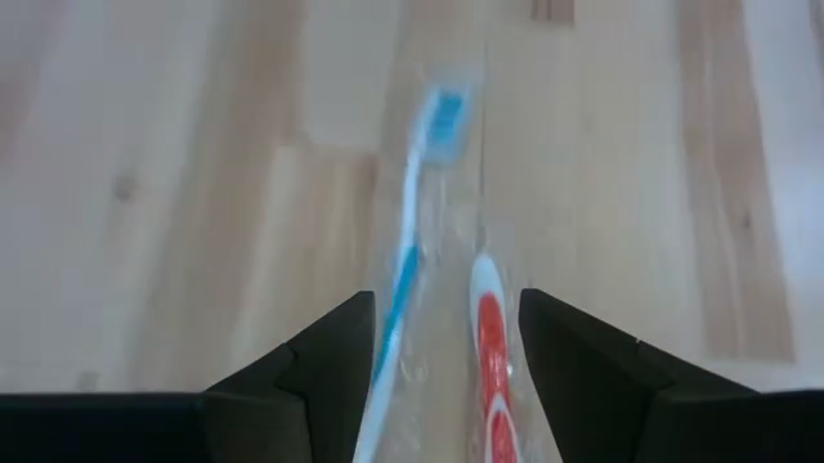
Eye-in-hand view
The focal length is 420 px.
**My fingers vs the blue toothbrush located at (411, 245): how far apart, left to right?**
1.2 centimeters left

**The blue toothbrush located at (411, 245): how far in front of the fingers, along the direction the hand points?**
6.3 centimeters

